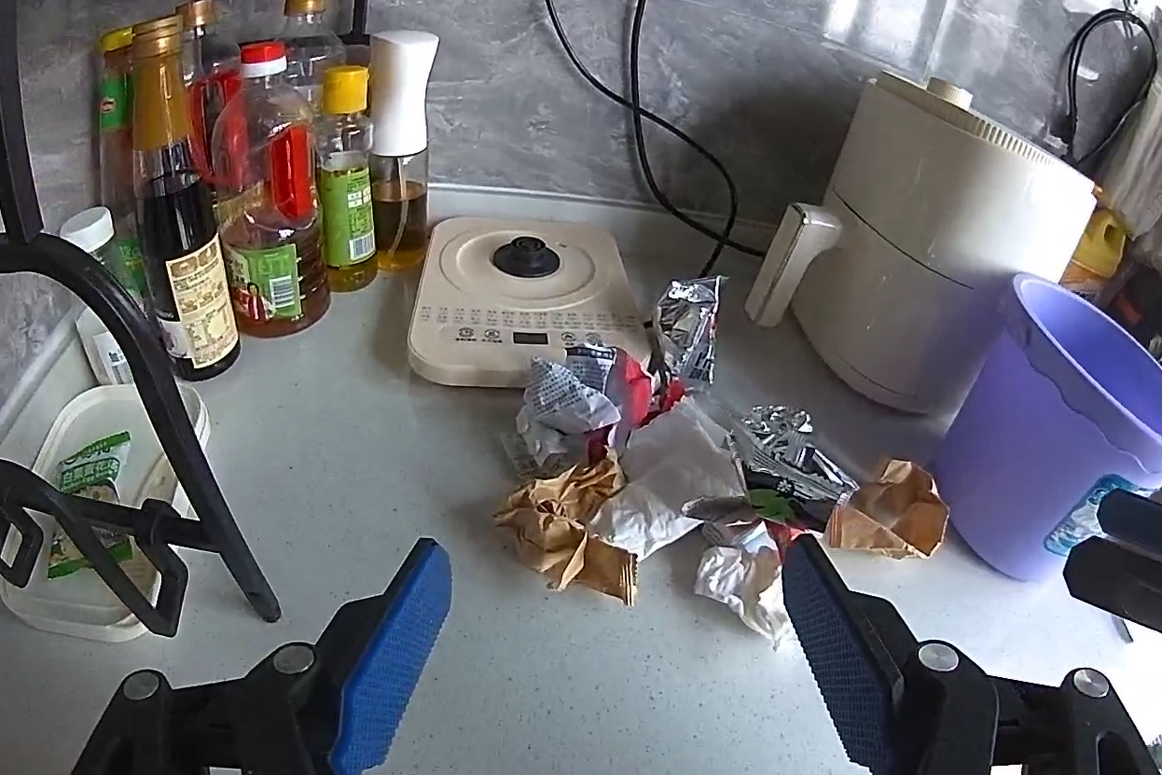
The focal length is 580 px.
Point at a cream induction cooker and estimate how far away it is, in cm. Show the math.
Pixel: (510, 303)
Endpoints: (414, 302), (640, 302)
Size in pixels = 640 - 414 = 226 px
Real size ≈ 17.6 cm
Depth = focal length · real size / size in pixels = 580 · 17.6 / 226 = 45.2 cm
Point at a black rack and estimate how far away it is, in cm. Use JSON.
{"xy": [128, 360], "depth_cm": 12.5}
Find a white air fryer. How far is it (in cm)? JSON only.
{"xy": [921, 268], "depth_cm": 37.4}
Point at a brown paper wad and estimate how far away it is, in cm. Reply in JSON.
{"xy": [567, 536], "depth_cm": 28.3}
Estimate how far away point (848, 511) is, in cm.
32.1
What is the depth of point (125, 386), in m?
0.289
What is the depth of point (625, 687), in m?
0.252
